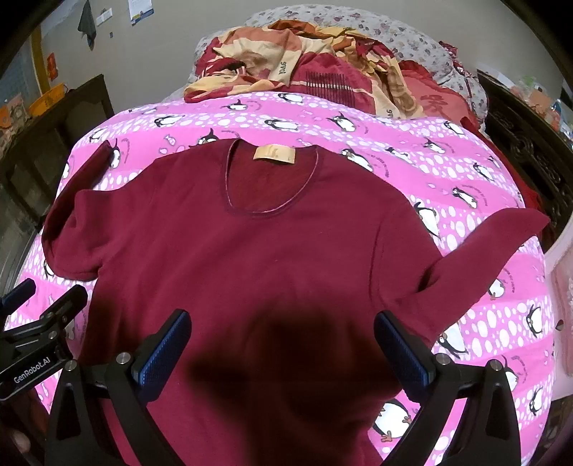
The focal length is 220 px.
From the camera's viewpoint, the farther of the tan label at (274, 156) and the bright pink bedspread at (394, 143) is the bright pink bedspread.
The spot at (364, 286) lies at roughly 7.7 inches from the camera.
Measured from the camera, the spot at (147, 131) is 10.5 inches away.
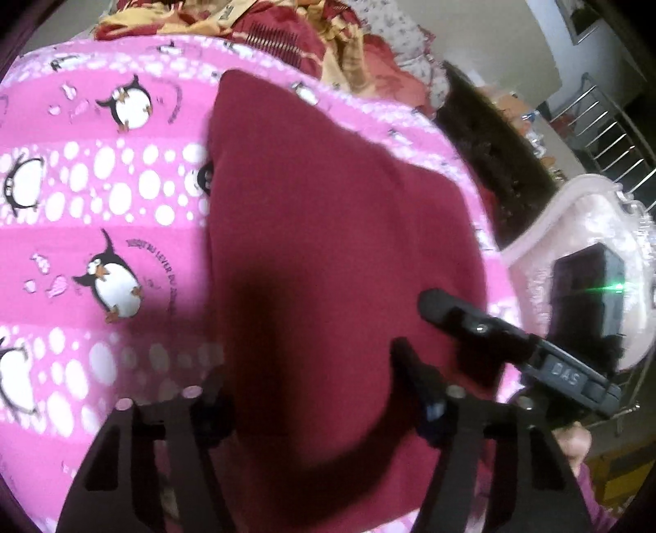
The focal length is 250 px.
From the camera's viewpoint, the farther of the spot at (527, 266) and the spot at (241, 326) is the spot at (527, 266).
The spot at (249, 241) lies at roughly 3.9 inches from the camera.
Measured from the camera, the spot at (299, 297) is 3.7 inches away.
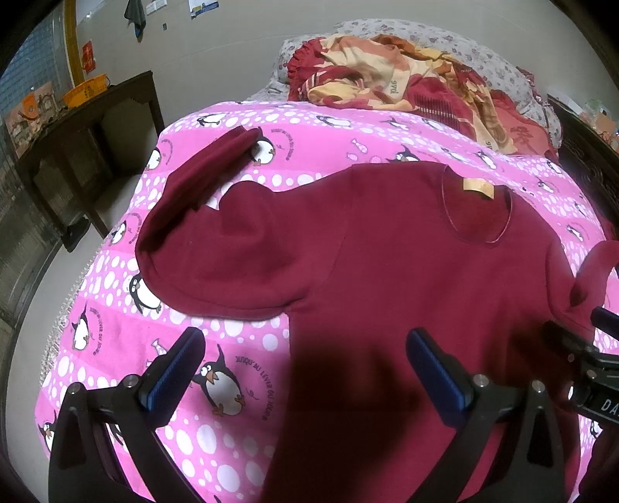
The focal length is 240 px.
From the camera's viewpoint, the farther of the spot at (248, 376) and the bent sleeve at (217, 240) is the bent sleeve at (217, 240).
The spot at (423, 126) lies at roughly 13.9 inches from the camera.
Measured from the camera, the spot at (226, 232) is 8.0 inches away.
